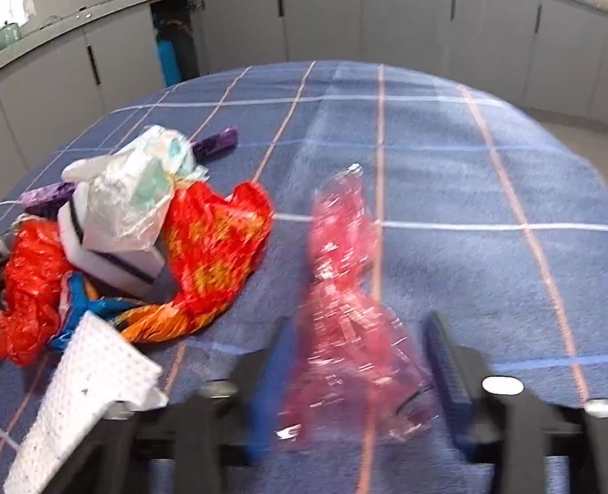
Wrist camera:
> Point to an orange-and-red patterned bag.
(212, 255)
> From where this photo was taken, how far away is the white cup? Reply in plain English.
I can't spot any white cup.
